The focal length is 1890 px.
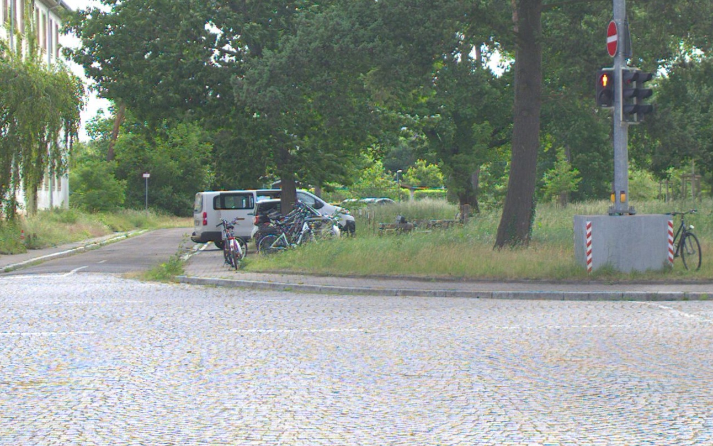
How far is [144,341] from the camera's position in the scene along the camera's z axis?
19.6 metres

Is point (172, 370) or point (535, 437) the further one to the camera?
point (172, 370)

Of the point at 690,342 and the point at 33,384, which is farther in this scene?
the point at 690,342

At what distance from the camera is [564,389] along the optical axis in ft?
48.4

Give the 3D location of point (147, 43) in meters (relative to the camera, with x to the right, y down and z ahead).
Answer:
(-5.63, -4.81, 50.87)

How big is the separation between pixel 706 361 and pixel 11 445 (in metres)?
7.96

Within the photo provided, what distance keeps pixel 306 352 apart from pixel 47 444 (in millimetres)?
6895

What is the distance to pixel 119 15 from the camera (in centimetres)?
5055

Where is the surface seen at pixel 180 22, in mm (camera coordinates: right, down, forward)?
(-4871, -5513, 52276)

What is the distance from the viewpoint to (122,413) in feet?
42.9

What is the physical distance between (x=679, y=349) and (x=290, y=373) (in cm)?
447

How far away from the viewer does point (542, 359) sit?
17534 millimetres

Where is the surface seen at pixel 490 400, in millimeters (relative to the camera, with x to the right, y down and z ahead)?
(984, 1292, 13890)

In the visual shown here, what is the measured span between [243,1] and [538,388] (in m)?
39.4

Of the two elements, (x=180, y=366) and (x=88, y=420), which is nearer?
(x=88, y=420)

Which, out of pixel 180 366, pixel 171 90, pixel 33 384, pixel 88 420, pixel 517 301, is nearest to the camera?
pixel 88 420

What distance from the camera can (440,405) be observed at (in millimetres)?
13541

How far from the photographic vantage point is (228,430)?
474 inches

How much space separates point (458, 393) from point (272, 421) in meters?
2.28

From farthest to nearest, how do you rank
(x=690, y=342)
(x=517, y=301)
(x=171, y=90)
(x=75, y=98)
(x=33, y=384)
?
(x=75, y=98)
(x=171, y=90)
(x=517, y=301)
(x=690, y=342)
(x=33, y=384)

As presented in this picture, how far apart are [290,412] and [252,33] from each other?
1445 inches

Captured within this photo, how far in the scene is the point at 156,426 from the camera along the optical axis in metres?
12.2

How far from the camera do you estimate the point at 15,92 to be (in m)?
60.6
